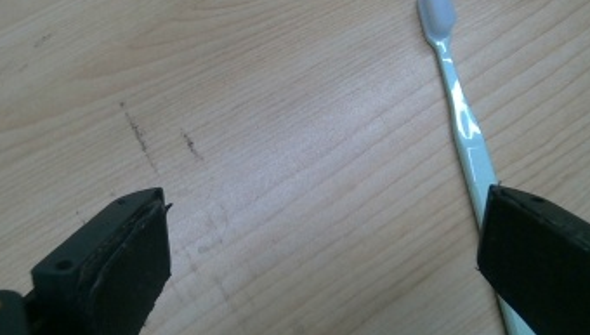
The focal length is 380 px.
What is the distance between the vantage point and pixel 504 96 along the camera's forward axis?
0.628 feet

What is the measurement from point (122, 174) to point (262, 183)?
2.73 inches

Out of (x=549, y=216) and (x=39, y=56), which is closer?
(x=549, y=216)

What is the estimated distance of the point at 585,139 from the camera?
0.19 meters

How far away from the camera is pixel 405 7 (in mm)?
203

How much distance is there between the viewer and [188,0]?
20.4 centimetres

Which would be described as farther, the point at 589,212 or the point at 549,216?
the point at 589,212

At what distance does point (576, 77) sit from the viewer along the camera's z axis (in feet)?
0.64

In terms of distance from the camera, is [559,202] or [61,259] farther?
[559,202]

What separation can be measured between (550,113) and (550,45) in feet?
0.12

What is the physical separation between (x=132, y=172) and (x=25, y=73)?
81mm

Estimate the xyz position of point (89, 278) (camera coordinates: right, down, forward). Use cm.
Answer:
(-3.5, 1.9, 6.2)

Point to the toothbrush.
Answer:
[474, 174]

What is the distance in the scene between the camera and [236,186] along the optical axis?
18.1 centimetres

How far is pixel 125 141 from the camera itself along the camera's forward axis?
7.32 inches

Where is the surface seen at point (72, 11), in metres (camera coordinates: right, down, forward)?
(-0.120, -0.084, 0.202)

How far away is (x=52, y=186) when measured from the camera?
0.18 metres

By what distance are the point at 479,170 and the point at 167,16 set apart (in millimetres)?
176
